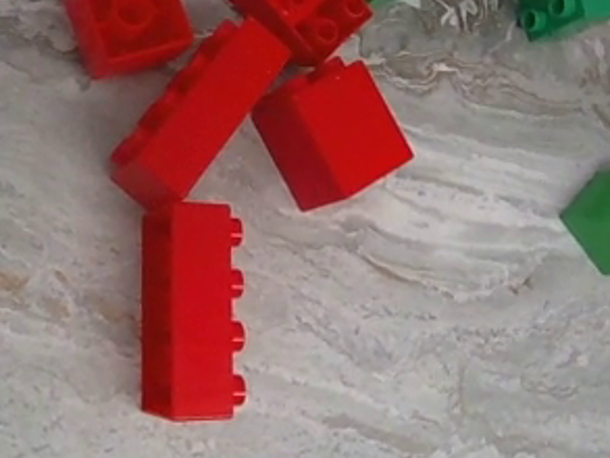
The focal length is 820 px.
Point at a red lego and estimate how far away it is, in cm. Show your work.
Position in the image: (200, 109)
Opposite edges: (131, 197), (265, 30)
Span in the image = sqrt((265 - 131)^2 + (197 - 30)^2) = 214 px
Physical span ≈ 6.9 cm
Depth = focal length * physical span / span in the image = 820 * 6.9 / 214 = 26.4 cm
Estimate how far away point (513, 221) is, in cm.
32.3
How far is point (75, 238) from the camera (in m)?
0.263
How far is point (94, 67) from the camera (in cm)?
26.4
